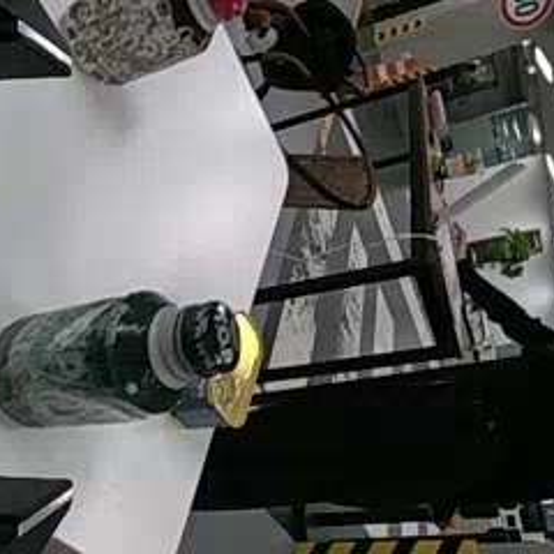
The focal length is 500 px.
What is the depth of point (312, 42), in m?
1.721
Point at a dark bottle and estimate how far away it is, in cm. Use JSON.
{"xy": [98, 363], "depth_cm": 24.0}
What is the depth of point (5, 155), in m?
0.300
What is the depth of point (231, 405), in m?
0.397
